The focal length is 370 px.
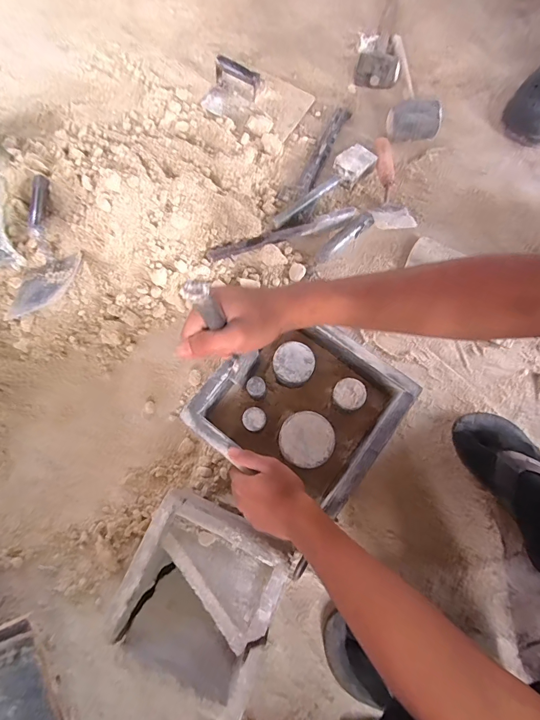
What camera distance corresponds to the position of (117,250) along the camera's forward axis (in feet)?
2.094

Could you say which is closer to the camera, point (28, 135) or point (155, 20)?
point (28, 135)

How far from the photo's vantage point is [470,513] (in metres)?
0.593

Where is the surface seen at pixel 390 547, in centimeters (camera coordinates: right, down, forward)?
(18.7, 29.2, 57.6)

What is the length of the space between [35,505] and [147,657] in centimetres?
28.7

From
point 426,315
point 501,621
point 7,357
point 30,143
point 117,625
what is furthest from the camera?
point 30,143

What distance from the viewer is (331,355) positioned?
592 millimetres

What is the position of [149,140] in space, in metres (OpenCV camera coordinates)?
(-0.234, -0.427, 0.721)

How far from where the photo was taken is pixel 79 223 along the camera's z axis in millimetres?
645

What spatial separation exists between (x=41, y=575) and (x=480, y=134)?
117.2cm

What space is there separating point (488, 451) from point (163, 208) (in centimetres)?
66.9

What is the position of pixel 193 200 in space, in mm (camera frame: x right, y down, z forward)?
(-135, -279, 649)

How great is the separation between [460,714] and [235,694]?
33.3 cm

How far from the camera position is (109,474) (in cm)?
60.5

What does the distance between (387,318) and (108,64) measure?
34.60 inches

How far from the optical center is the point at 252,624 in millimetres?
463

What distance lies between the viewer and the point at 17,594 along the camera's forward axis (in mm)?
562

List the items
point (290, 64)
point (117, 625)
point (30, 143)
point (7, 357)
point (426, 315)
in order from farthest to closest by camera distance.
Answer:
point (290, 64) → point (30, 143) → point (7, 357) → point (117, 625) → point (426, 315)

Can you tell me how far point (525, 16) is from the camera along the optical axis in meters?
0.851

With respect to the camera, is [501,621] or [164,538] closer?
[164,538]

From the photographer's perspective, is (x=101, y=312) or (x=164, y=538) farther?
(x=101, y=312)

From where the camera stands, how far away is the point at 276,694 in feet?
1.740

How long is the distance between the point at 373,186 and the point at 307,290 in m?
0.542
